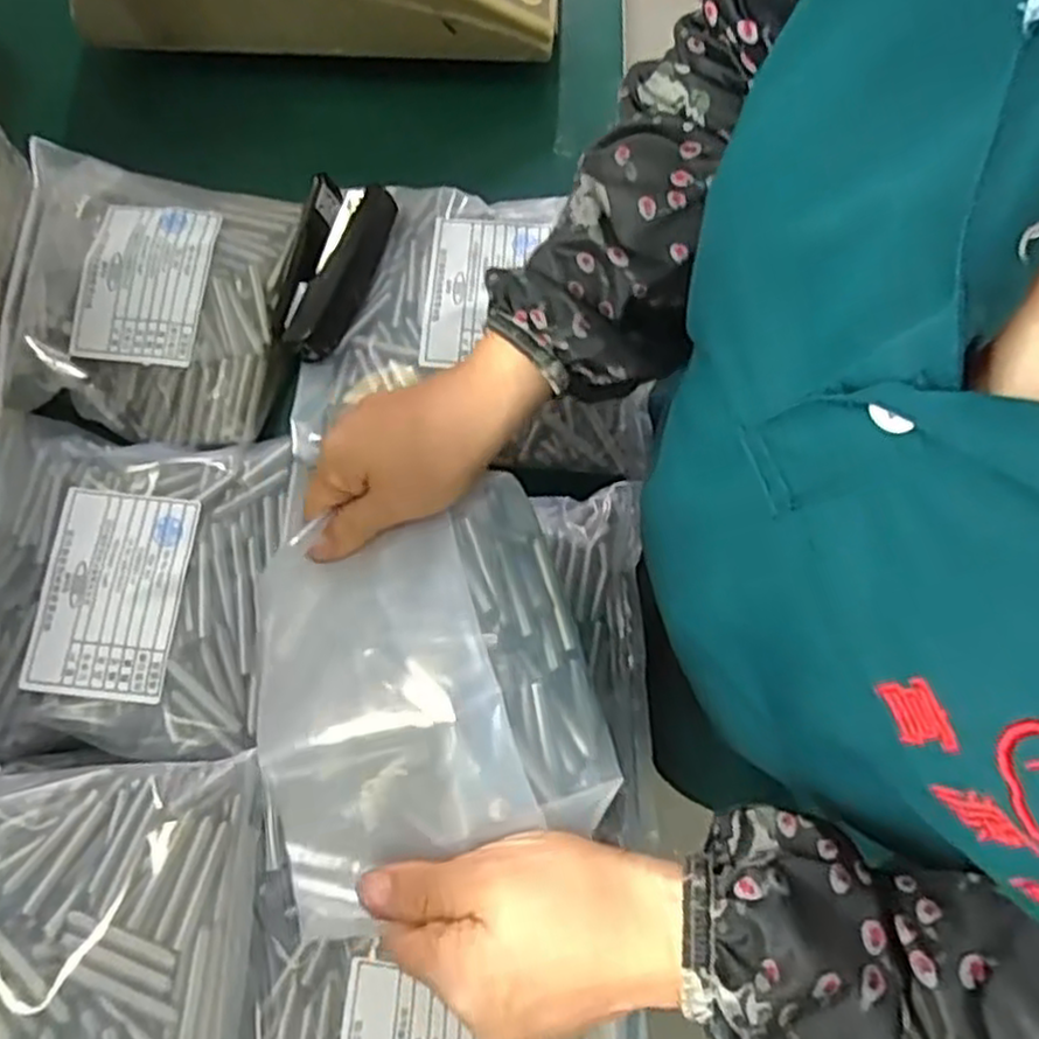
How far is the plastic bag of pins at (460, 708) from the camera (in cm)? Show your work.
Endpoints: (261, 582), (369, 934)
Real size ≈ 14.5 cm
Size in pixels = √((369 − 261)² + (934 − 582)²) = 368 px
Focal length ≈ 820 px
Depth = focal length × real size / size in pixels = 820 × 14.5 / 368 = 32.3 cm
